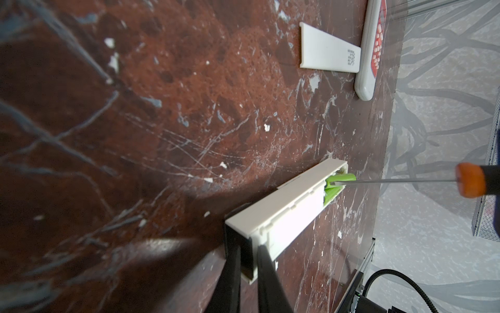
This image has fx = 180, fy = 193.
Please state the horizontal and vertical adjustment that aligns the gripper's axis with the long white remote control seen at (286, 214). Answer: 0.024 metres right, 0.010 metres up
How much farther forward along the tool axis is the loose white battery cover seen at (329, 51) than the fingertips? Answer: ~0.127 metres
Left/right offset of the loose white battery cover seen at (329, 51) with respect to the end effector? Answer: 0.078 metres right
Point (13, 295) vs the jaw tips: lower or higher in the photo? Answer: lower
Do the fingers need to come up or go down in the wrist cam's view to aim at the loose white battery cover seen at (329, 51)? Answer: up
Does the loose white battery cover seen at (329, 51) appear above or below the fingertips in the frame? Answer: above
